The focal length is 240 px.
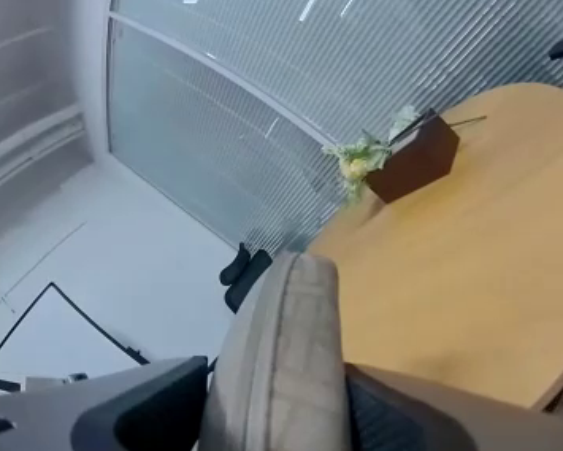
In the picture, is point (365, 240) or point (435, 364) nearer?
point (435, 364)

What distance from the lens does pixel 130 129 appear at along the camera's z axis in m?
1.412

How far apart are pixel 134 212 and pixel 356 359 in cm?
184.2

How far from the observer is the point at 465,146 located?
1.344 feet

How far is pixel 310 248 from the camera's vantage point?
101.4 cm

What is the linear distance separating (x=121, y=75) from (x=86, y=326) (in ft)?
4.724

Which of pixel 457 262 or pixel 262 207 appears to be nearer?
pixel 457 262

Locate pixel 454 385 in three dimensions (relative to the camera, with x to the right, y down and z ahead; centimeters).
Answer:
(15.3, 13.5, 15.8)

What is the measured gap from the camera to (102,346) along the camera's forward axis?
0.935 metres

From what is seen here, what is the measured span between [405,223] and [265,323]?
0.444 meters

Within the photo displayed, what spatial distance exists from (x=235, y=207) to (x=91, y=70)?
1.371m

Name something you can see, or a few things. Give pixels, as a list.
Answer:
- glasses case [275, 426]

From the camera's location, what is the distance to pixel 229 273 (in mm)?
1549

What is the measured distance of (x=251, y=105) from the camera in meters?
1.028

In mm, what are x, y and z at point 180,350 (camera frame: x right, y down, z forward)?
(-646, 792, 1335)

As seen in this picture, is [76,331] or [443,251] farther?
[76,331]

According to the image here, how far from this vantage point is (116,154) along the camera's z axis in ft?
5.382

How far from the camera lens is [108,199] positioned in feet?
5.354
